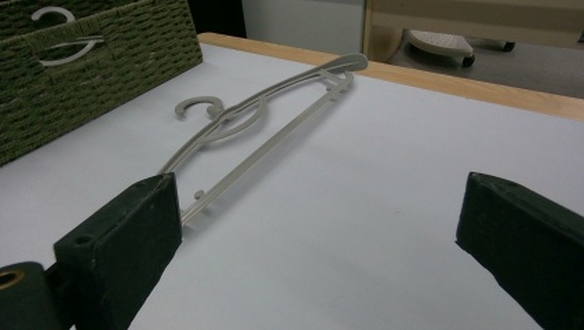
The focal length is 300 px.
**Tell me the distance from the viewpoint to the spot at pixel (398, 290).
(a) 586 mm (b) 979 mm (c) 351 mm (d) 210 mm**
d

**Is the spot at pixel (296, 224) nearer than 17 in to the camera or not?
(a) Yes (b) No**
a

